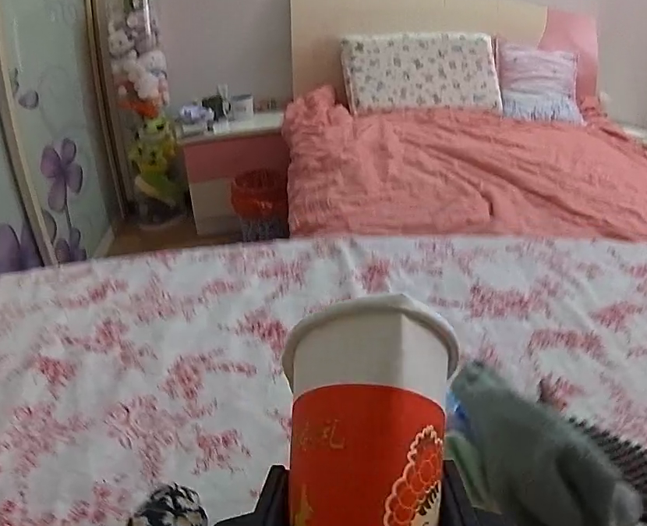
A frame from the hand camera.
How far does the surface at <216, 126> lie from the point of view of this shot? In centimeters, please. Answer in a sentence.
The surface at <216, 126> has a depth from the camera of 194.1 cm.
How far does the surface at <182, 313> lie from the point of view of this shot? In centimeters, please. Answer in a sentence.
The surface at <182, 313> has a depth from the camera of 34.1 cm.
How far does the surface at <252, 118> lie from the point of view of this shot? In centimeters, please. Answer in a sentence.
The surface at <252, 118> has a depth from the camera of 201.5 cm.
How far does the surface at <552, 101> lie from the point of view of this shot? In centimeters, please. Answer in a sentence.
The surface at <552, 101> has a depth from the camera of 195.1 cm.
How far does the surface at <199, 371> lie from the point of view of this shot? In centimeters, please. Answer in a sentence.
The surface at <199, 371> has a depth from the camera of 28.6 cm.
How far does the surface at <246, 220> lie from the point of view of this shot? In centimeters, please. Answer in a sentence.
The surface at <246, 220> has a depth from the camera of 184.5 cm.
